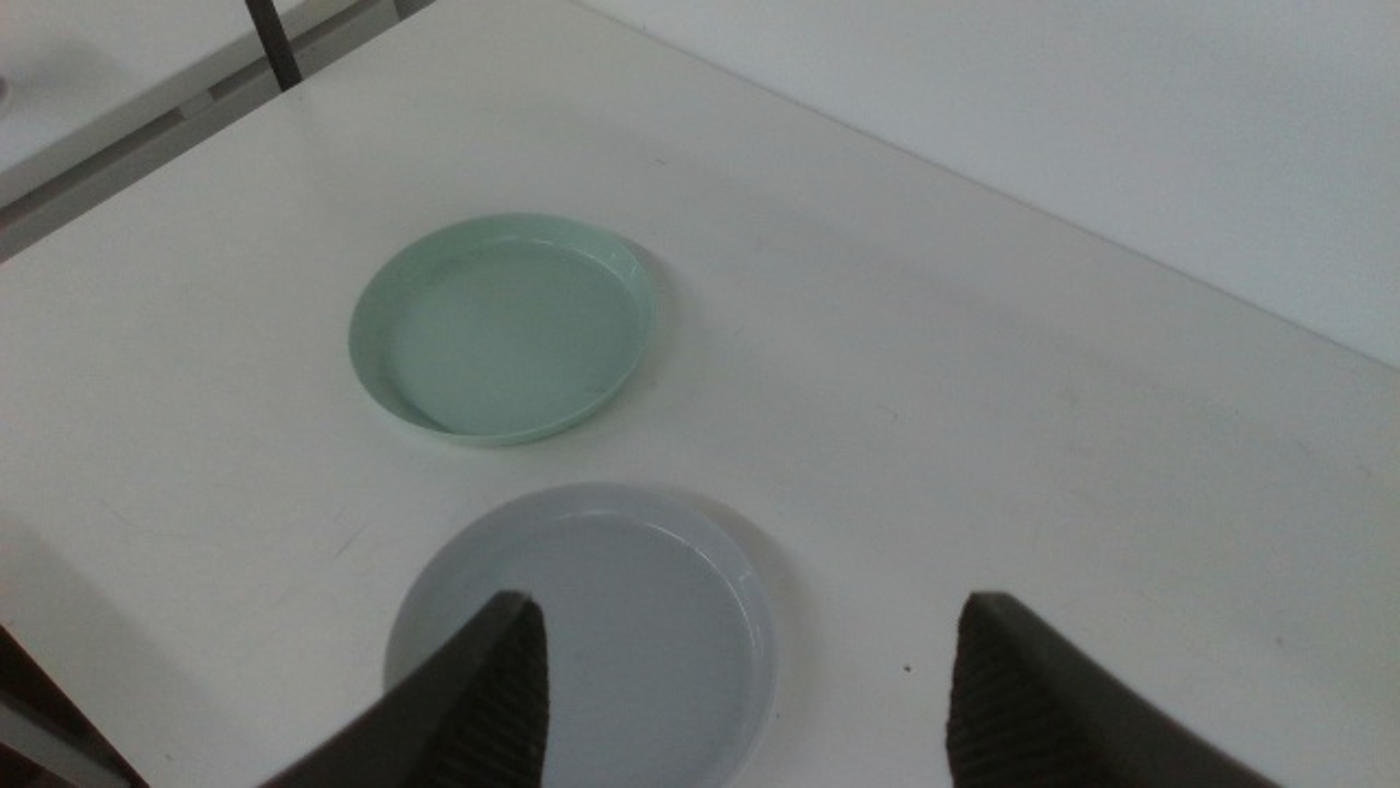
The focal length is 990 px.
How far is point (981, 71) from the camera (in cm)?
63.7
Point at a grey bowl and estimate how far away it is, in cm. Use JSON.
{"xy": [580, 635], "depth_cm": 49.6}
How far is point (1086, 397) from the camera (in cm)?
57.4
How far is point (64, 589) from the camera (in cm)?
52.9
